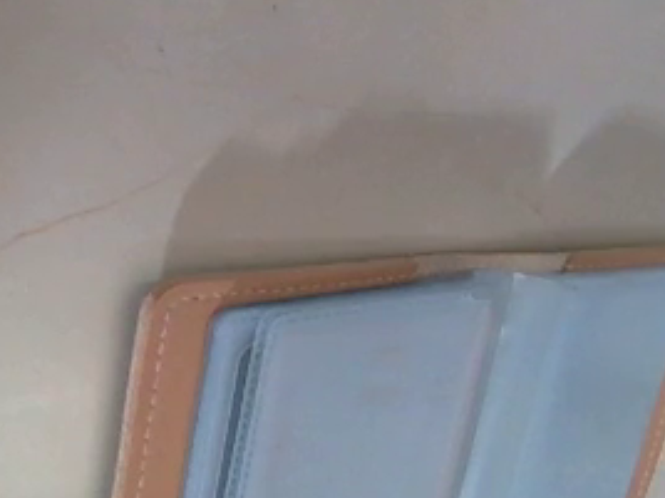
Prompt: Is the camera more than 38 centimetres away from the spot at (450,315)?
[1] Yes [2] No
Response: [2]

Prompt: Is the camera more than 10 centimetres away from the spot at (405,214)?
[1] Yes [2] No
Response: [1]

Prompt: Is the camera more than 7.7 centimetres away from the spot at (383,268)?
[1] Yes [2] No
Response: [1]

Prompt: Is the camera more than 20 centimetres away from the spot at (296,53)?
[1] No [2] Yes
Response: [1]

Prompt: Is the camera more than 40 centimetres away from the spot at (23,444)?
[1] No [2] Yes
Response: [1]

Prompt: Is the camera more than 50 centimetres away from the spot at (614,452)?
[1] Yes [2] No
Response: [2]

